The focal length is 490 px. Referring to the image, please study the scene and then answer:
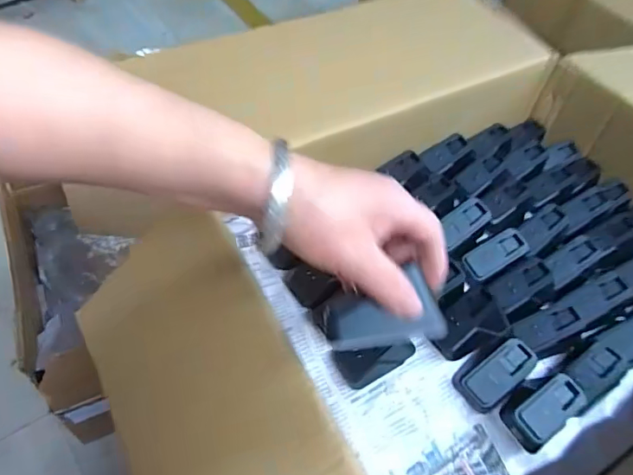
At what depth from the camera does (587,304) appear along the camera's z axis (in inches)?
19.19

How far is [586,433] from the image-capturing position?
1.445 ft

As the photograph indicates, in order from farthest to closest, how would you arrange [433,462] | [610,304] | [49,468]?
[49,468] > [610,304] > [433,462]

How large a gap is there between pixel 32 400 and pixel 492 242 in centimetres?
101.5

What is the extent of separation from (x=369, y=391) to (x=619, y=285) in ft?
0.88

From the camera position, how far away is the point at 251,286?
35.0cm

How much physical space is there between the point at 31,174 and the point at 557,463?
0.46 metres

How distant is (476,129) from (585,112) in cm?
13.9

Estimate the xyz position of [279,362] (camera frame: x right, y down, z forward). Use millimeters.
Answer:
(-25, 85, 328)

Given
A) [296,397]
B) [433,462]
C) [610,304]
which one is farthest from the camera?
[610,304]

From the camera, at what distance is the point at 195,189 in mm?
256

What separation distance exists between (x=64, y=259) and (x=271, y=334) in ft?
2.89

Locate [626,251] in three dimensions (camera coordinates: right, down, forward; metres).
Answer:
(0.329, 0.015, 0.535)

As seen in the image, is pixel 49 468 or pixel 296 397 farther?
pixel 49 468

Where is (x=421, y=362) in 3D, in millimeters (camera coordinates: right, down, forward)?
(95, 113, 446)

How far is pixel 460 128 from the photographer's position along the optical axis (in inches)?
24.13

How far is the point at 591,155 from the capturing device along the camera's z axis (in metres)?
0.63

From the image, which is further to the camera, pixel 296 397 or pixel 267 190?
pixel 296 397

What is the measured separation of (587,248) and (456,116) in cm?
20.7

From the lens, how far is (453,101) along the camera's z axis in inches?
22.32

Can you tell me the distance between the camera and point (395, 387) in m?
0.44

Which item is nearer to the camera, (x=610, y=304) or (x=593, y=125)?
(x=610, y=304)

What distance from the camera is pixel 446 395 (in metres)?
0.44
